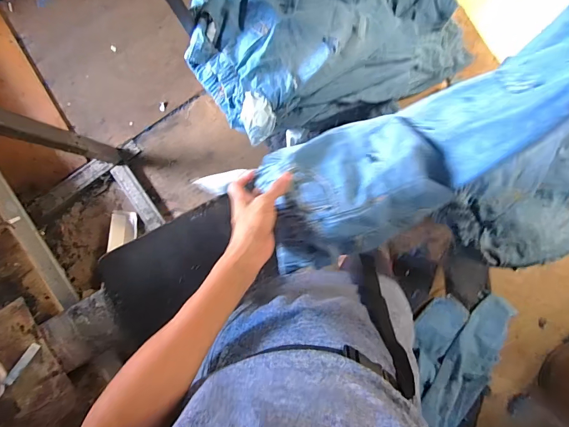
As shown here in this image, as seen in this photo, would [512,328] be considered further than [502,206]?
Yes

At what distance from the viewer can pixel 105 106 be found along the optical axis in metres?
1.439

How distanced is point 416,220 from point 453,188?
0.068 meters

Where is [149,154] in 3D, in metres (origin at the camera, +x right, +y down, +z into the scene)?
(-0.551, -0.237, 1.445)

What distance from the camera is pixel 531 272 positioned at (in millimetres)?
1582

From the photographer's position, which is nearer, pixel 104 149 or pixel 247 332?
pixel 247 332

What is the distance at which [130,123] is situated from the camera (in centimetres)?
144.6

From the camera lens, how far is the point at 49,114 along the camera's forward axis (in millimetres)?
1392

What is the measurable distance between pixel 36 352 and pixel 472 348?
1.511 m

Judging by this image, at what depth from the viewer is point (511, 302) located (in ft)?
5.261

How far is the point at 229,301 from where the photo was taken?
466 mm

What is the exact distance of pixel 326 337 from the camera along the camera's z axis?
46.1 cm

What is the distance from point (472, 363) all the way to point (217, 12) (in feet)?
5.056

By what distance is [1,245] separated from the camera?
63.9cm

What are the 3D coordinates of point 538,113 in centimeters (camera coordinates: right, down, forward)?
(29.8, -11.8, 45.1)

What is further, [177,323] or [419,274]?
[419,274]

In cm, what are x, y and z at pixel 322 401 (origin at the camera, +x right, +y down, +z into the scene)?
(3.6, 18.3, 35.5)

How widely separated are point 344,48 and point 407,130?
22.00 inches

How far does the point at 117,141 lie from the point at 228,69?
71.9cm

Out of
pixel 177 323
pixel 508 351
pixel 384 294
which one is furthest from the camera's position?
pixel 508 351

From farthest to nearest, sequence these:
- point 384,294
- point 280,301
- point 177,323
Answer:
1. point 384,294
2. point 280,301
3. point 177,323

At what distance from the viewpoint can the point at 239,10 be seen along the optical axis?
36.28 inches

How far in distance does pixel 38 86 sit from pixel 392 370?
63.76 inches
